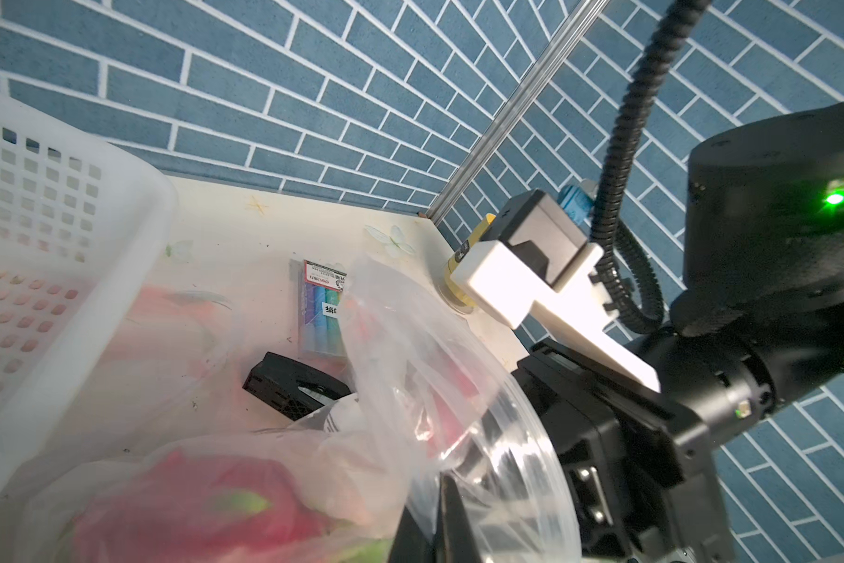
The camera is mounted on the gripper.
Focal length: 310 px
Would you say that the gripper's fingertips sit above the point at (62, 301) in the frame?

No

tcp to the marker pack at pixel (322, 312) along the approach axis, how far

27.1 centimetres

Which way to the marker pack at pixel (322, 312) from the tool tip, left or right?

Left

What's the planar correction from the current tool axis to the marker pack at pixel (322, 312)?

13.0 centimetres to the left, 9.4 centimetres down

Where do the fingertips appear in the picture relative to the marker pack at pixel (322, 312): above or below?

Below

